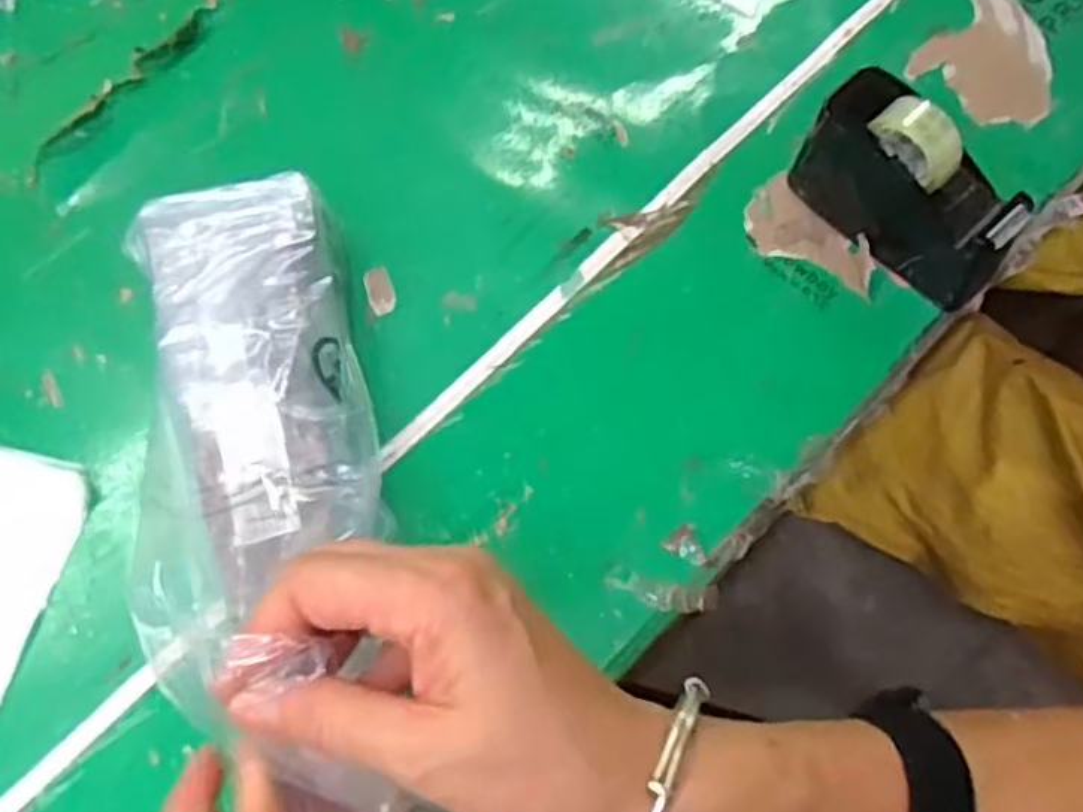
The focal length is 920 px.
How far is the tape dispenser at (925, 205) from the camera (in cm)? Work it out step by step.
Endpoints: (816, 117), (1005, 256)
Physical size: about 11.6 cm
Size in pixels = sqrt((1005 - 816)^2 + (256 - 117)^2) = 235 px
Depth = focal length * physical size / size in pixels = 920 * 11.6 / 235 = 45.4 cm
